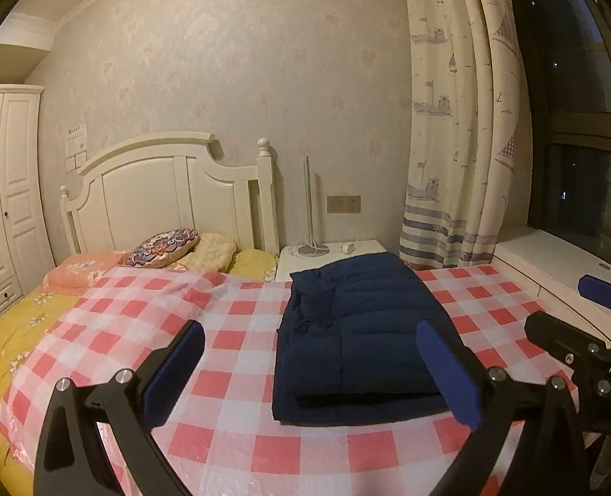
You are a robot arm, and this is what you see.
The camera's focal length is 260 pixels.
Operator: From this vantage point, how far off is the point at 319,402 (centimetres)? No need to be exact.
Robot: 27 cm
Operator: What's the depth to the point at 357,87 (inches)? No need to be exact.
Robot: 43 in
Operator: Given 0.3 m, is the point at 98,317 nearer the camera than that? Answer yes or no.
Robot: no
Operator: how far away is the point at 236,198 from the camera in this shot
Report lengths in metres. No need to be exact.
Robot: 1.24 m
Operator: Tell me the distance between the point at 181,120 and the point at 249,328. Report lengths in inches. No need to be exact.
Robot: 47 in
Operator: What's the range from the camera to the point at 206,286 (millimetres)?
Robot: 595 mm
